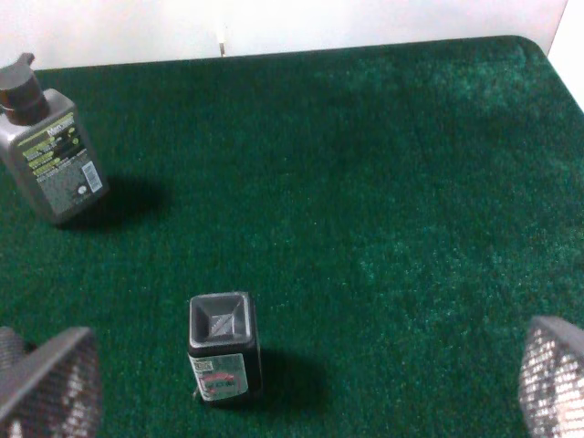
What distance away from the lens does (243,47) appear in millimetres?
666

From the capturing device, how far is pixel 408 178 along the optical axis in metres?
0.52

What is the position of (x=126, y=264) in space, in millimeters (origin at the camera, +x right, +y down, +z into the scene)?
(-137, 35, 463)

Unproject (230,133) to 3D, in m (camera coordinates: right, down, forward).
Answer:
(-0.061, -0.091, 0.568)

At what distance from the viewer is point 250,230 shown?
1.585ft

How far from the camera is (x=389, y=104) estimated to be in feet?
1.95

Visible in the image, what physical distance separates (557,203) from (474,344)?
173 mm

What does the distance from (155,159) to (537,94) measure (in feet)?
1.34

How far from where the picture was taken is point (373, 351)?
405 millimetres

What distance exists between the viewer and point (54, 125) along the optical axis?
1.438 ft

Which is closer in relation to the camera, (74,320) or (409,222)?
(74,320)

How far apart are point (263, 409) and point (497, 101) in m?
0.41

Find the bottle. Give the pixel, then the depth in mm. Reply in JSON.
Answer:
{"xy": [222, 344], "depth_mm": 325}

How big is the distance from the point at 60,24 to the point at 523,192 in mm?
526

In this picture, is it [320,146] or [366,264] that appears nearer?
[366,264]

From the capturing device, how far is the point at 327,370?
0.40m

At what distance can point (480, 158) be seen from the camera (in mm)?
536

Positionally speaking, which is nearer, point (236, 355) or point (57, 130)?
point (236, 355)
